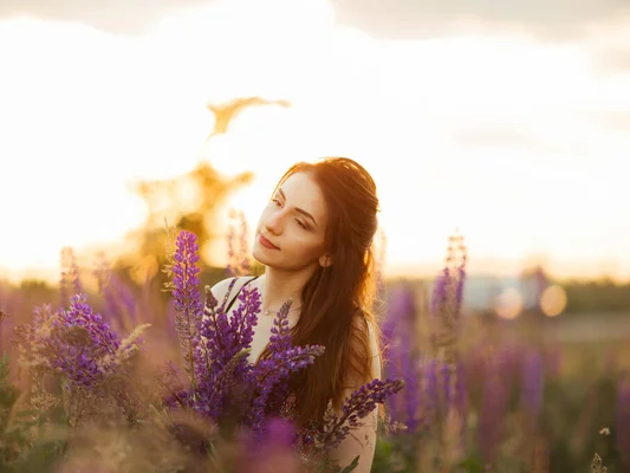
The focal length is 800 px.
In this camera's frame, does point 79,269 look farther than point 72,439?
Yes

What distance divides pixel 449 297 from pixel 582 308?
11.7m

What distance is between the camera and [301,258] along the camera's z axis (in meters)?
2.27

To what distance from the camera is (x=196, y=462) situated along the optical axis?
1136 millimetres

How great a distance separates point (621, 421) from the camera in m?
4.91

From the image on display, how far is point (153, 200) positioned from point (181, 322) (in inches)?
169

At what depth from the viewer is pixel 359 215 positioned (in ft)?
7.97

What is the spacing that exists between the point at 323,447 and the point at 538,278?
3649mm

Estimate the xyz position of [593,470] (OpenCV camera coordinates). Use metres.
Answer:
(0.63, 0.53, 1.84)

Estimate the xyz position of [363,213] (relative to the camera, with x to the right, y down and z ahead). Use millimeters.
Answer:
(147, -70, 2439)

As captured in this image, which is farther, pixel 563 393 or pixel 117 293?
pixel 563 393

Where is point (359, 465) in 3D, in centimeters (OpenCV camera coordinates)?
(11, 55, 194)

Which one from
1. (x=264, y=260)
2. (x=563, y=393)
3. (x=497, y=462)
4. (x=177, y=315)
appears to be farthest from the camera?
(x=563, y=393)

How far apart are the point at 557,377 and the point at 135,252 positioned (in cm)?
330

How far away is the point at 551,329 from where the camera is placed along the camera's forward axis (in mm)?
4997

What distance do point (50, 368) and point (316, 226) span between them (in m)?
1.08

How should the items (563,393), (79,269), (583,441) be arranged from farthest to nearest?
(563,393)
(583,441)
(79,269)

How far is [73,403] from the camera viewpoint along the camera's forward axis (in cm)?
136

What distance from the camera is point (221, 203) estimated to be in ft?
19.3

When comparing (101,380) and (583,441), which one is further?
(583,441)

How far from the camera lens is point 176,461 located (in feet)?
3.57

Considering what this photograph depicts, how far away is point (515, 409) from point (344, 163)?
3.43m

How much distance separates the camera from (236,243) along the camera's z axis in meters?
3.16
